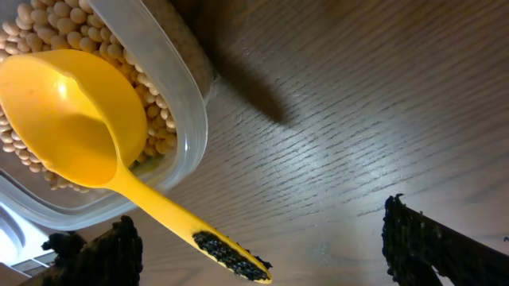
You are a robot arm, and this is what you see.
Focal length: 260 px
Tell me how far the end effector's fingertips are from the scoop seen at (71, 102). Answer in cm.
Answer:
11.2
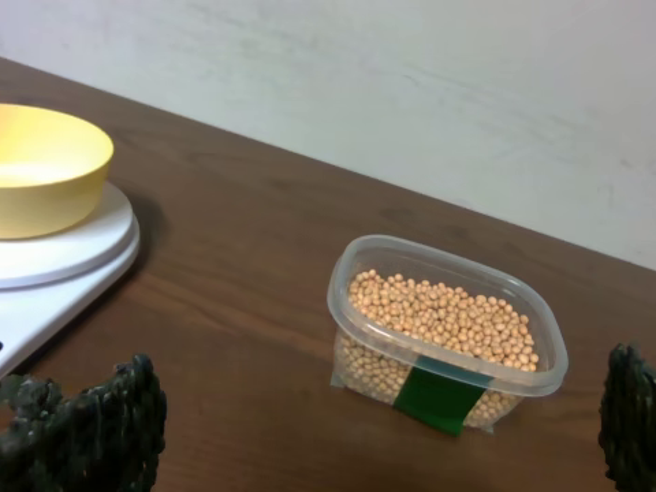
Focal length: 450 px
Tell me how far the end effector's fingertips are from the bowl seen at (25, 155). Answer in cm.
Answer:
36.0
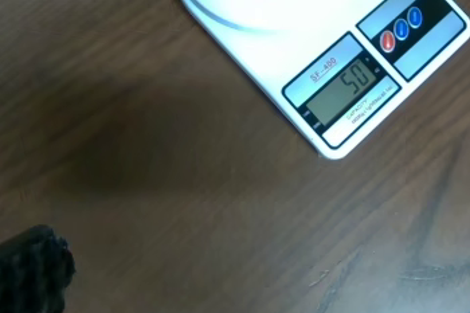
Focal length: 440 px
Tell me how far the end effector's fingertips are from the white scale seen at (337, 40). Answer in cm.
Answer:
23.0
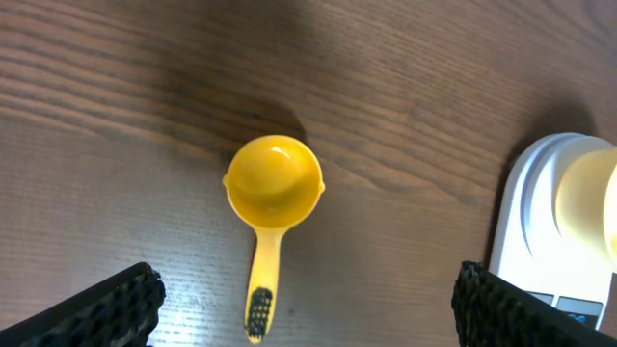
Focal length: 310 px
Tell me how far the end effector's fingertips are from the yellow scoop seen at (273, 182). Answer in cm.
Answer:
14.1
